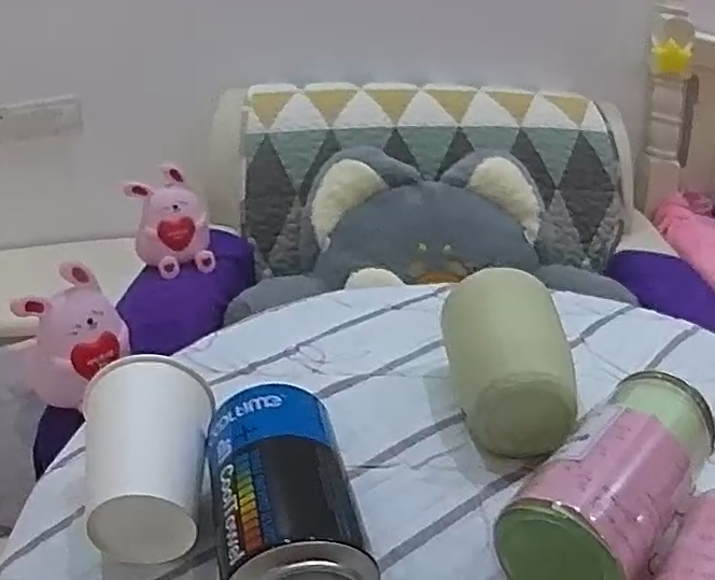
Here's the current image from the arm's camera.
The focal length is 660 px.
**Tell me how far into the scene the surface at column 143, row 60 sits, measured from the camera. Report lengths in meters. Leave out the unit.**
1.244

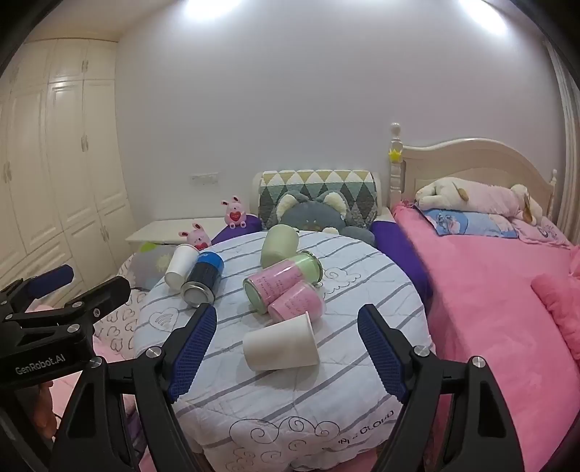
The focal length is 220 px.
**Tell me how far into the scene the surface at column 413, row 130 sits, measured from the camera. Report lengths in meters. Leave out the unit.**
1.048

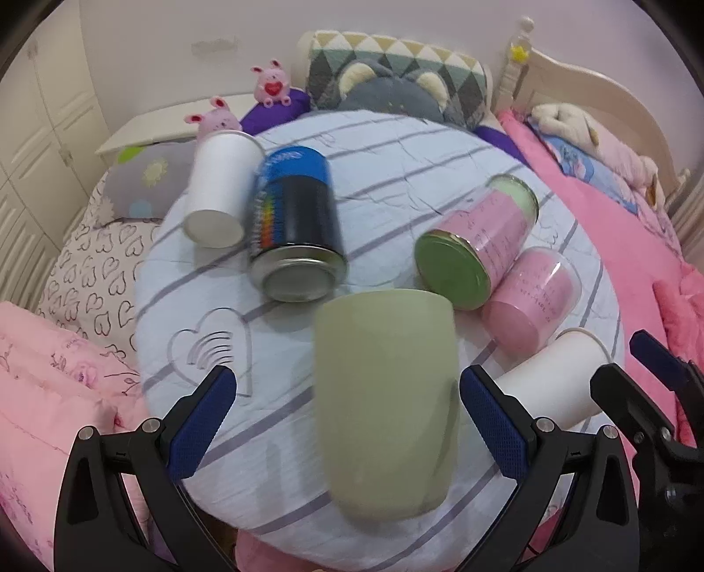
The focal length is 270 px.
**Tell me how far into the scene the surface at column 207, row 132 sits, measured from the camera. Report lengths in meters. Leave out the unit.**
0.432

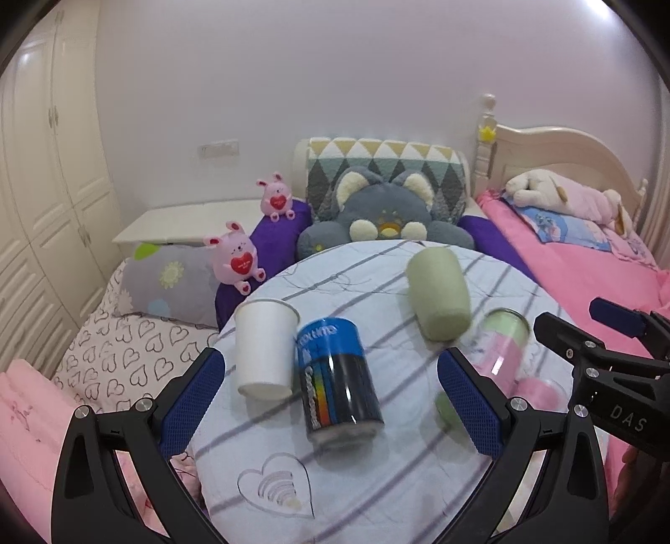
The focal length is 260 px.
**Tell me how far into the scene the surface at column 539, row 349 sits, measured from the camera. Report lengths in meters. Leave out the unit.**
0.255

